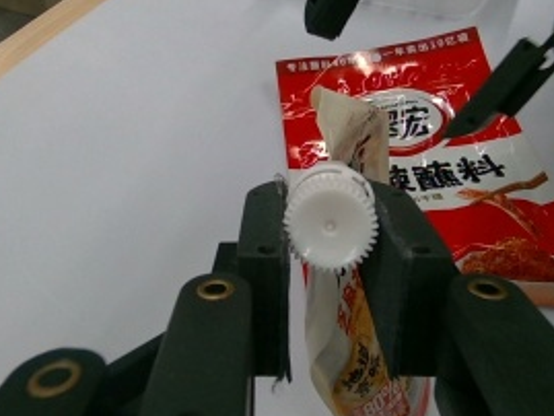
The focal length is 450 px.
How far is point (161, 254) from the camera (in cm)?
27.5
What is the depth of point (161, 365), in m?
0.06
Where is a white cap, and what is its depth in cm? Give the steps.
Position in the image: (330, 219)
Opposite edges: (330, 161), (330, 268)
Size in pixels = 268 - 161 = 107 px
Actual size ≈ 2.3 cm
Distance from the camera = focal length * actual size / size in pixels = 450 * 2.3 / 107 = 9.7 cm
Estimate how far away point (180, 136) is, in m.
0.34
